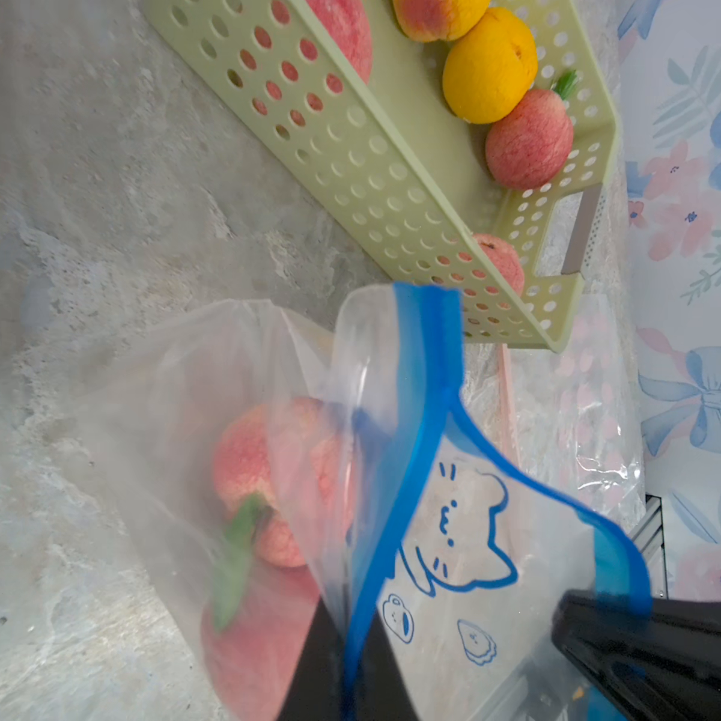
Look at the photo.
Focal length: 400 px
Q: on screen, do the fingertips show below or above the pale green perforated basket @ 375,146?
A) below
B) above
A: A)
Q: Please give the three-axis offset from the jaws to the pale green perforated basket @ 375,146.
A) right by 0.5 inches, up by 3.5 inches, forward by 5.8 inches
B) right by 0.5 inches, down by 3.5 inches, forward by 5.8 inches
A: A)
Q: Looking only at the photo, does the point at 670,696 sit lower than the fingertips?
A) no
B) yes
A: B)
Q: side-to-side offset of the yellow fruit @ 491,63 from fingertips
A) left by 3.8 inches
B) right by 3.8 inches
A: B)
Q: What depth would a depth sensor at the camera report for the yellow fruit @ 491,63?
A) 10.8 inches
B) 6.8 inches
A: A)
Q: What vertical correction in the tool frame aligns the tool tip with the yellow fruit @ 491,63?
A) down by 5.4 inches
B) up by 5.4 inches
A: B)
